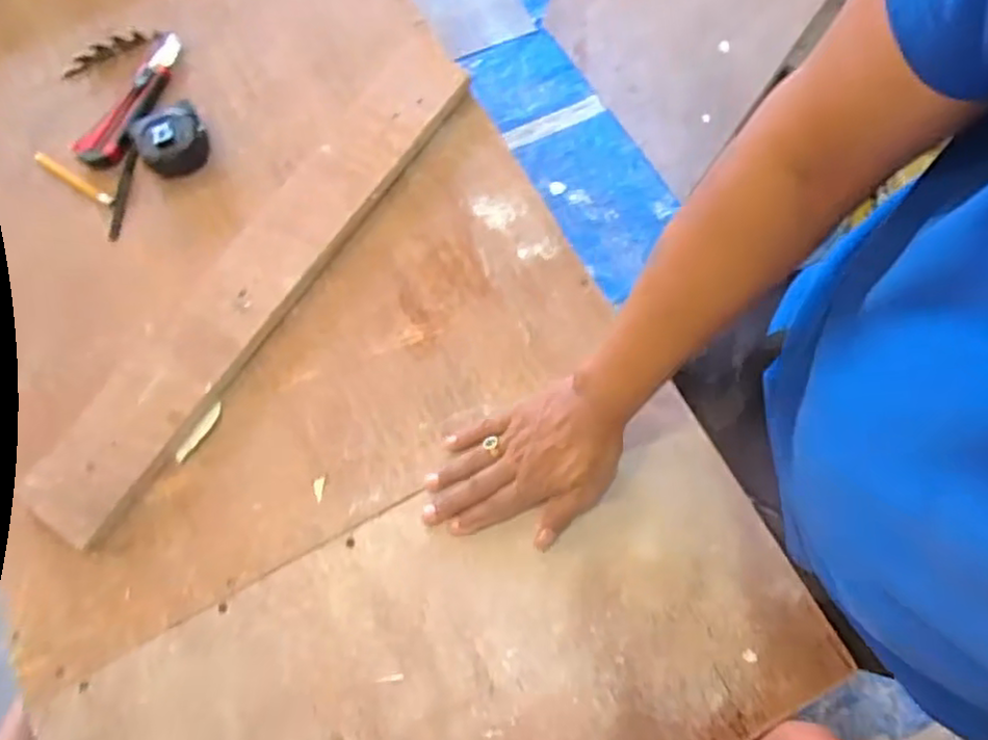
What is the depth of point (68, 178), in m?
0.708
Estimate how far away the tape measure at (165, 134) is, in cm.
69.7
